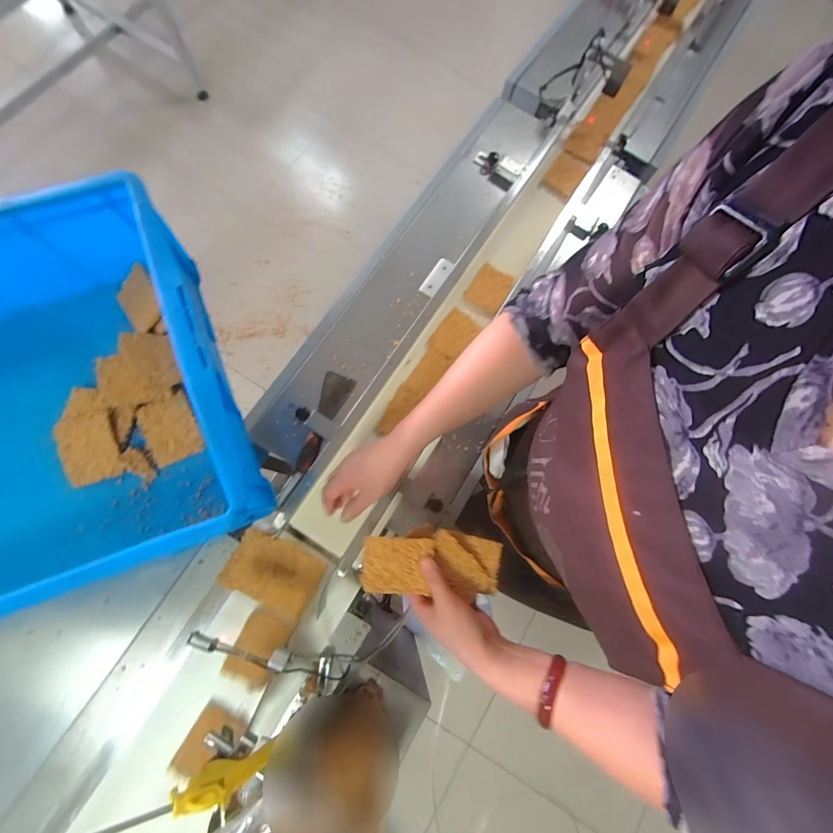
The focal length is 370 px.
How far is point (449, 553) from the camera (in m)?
0.464
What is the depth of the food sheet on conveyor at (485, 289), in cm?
70.5
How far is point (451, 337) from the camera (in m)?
0.675
